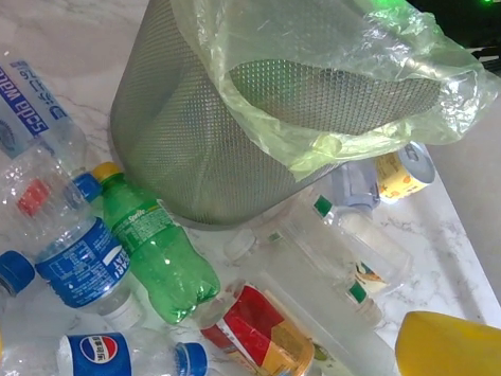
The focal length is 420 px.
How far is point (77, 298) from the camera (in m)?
0.314
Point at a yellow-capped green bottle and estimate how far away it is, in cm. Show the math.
Location: (158, 256)
Opposite edges: (95, 172), (196, 305)
Apparent size = √((196 − 95)² + (305 − 172)²) = 167 px
Real size ≈ 15.3 cm
Distance from the camera = focal length × real size / apparent size = 420 × 15.3 / 167 = 38.5 cm
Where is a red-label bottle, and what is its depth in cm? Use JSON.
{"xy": [264, 341], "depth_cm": 35.7}
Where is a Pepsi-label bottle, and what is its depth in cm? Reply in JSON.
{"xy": [100, 362], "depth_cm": 28.7}
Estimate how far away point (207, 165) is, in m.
0.337
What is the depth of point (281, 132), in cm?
26.7
